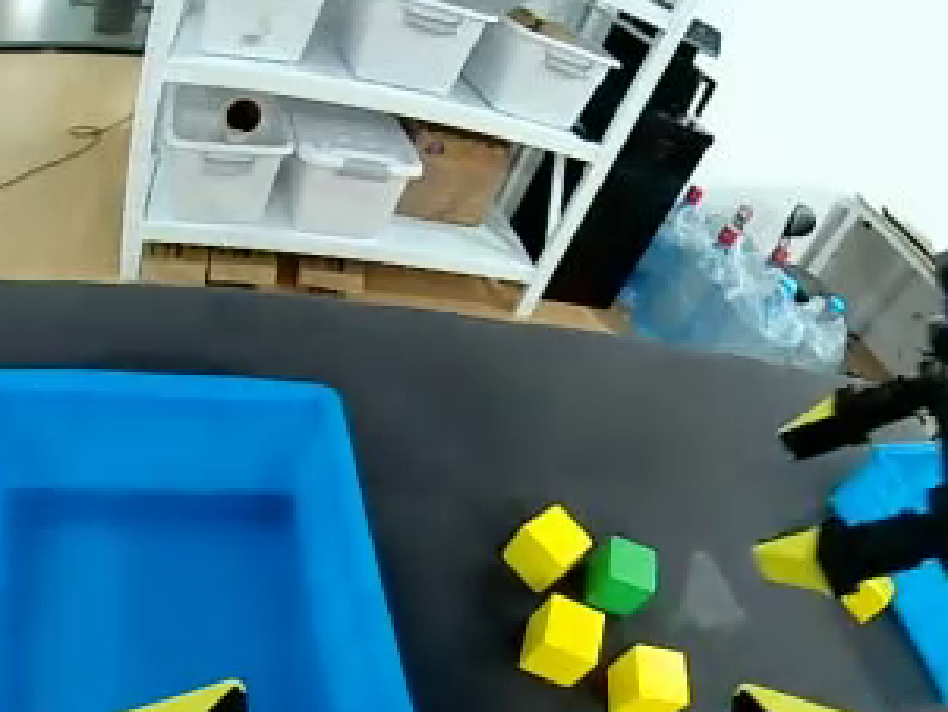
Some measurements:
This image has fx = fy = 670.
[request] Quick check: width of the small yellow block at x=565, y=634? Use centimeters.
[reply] 4 centimeters
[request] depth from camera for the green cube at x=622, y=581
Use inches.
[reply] 14 inches
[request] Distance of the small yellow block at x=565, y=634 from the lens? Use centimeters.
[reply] 31 centimeters
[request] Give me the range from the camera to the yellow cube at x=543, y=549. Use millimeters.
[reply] 342 millimeters
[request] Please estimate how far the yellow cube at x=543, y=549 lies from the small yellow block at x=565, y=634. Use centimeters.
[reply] 5 centimeters
